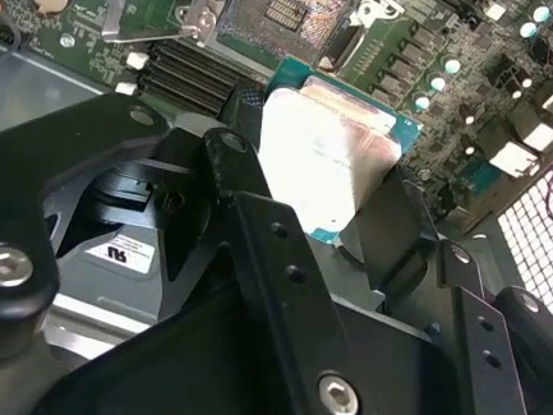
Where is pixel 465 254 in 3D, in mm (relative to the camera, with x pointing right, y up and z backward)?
(45, -11, -120)

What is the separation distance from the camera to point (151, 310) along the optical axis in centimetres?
21.4

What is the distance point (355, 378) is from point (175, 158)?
0.196 ft

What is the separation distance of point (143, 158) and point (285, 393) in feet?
0.187

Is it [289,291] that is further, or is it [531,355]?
[531,355]

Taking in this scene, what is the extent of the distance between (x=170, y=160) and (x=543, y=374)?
86mm

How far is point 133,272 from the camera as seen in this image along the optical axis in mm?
225

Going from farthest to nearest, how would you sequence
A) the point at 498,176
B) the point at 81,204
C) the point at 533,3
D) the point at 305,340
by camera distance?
the point at 498,176 > the point at 533,3 > the point at 81,204 > the point at 305,340

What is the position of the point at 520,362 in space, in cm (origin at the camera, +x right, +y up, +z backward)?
(5.0, -3.2, -10.4)

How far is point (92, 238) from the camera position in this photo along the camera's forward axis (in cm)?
9.8

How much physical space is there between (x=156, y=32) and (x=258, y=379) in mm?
241

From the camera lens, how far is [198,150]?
0.368 feet

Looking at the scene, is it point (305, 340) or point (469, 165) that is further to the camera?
point (469, 165)

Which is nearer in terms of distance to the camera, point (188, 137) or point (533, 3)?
point (188, 137)

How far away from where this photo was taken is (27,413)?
0.058m

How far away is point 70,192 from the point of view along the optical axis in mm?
85

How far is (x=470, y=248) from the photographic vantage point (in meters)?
0.293

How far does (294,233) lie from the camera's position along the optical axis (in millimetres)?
87

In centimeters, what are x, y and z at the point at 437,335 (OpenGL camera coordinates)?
(3.0, -2.3, -9.4)

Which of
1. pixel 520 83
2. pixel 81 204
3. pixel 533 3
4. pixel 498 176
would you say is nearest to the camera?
pixel 81 204

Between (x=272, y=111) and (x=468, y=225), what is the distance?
221mm

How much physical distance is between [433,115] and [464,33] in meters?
0.051

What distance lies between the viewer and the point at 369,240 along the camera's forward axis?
14.5cm
